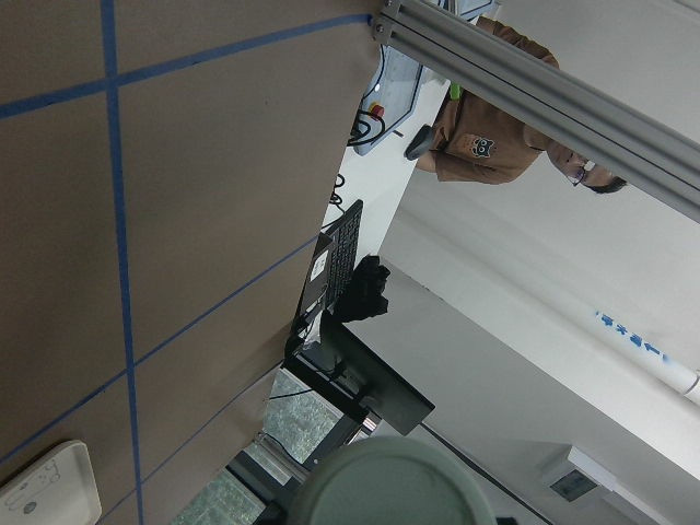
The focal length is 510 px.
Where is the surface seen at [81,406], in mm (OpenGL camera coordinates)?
(-319, -169, -603)

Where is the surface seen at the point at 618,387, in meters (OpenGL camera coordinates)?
(1.246, -0.571, -2.352)

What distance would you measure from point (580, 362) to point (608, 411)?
0.799ft

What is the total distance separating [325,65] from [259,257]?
0.985ft

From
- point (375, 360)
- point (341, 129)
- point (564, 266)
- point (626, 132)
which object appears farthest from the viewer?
point (564, 266)

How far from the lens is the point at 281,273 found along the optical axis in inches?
34.38

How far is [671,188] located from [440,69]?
0.29 m

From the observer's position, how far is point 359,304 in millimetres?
1650

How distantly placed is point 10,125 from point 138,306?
0.28 meters

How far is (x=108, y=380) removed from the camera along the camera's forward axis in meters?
0.62

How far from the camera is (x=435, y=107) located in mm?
1375

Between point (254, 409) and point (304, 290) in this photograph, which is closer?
point (304, 290)

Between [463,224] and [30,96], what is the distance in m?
2.55

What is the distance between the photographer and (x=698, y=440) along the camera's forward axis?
2.27 metres

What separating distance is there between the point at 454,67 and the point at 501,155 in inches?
43.83

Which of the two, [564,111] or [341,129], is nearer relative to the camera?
[564,111]

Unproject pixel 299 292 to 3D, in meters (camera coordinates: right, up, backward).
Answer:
(-0.101, -0.056, -1.009)

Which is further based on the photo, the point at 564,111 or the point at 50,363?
the point at 564,111

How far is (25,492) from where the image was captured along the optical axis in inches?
23.94

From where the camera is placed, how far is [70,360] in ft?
1.75

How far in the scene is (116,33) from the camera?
35.4 cm

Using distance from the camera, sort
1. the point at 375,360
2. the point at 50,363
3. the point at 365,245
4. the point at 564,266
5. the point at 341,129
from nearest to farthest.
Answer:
the point at 50,363
the point at 341,129
the point at 375,360
the point at 365,245
the point at 564,266

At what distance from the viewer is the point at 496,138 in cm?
161.7
